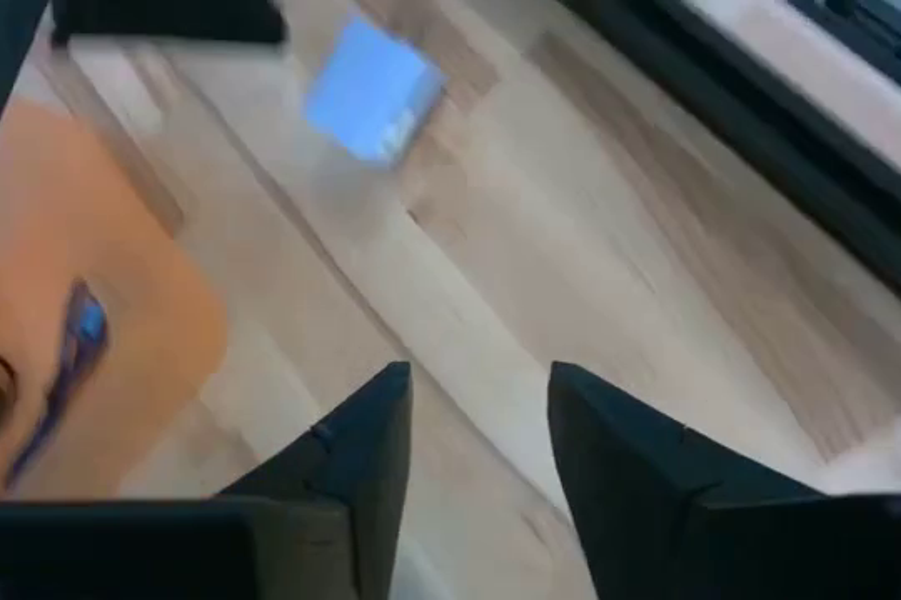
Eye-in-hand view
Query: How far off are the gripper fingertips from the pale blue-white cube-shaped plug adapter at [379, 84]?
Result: The gap is 14.2 cm.
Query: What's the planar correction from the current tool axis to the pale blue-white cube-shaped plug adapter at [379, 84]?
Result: Move the gripper 3.3 cm left and 6.0 cm up.
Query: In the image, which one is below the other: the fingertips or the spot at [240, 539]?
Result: The spot at [240, 539] appears below the fingertips in the image.
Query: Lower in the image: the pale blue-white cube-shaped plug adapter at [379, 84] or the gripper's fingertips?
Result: In the image, the gripper's fingertips appear lower than the pale blue-white cube-shaped plug adapter at [379, 84].
